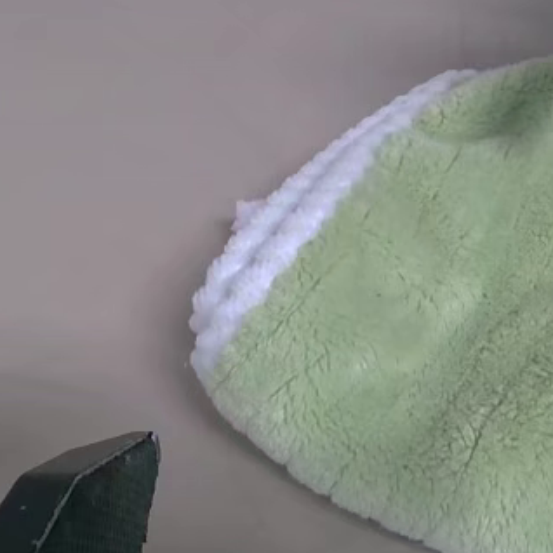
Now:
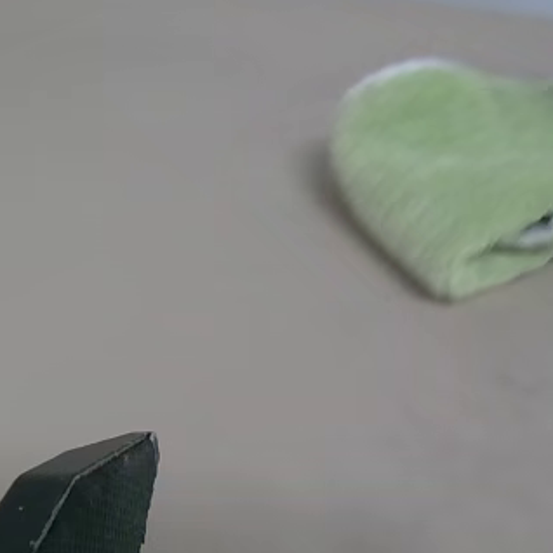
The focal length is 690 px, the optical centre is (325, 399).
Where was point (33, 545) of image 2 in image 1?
on the gripper
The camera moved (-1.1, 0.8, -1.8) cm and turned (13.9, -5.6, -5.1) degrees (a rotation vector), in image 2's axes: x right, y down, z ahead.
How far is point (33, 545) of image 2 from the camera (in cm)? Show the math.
Same point in image 1: it moves with the camera, so can't triangulate
Estimated depth ≈ 6.5 cm
